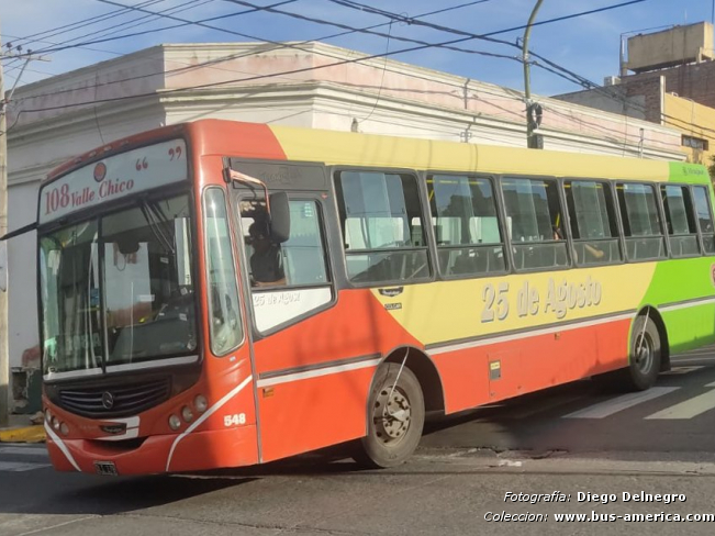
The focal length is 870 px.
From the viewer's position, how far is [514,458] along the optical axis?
839 cm

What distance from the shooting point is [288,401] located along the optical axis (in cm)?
716

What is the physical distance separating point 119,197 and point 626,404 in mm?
6815

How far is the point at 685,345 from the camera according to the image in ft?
41.7

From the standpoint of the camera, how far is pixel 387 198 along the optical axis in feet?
27.9

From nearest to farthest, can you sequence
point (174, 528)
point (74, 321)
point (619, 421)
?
point (174, 528)
point (74, 321)
point (619, 421)

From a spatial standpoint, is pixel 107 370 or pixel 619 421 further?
pixel 619 421

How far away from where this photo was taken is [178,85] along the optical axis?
16553 mm

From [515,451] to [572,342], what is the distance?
7.37 ft

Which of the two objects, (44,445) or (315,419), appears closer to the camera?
(315,419)

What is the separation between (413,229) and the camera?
28.3ft

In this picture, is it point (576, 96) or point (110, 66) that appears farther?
point (576, 96)

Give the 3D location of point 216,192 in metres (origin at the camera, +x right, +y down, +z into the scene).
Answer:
(-1.13, -0.61, 6.99)

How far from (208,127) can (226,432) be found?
247 centimetres

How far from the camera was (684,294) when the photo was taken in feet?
41.9

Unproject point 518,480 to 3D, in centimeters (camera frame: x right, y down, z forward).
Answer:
(135, 178, 727)

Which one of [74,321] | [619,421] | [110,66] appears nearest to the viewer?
[74,321]

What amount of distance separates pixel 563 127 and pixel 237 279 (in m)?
18.3

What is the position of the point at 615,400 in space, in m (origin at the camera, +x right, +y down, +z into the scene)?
(3.37, 1.73, 11.33)

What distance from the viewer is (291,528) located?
6185mm

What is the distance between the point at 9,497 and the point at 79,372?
6.14 feet

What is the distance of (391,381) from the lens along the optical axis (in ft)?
26.8

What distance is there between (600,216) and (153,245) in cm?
645
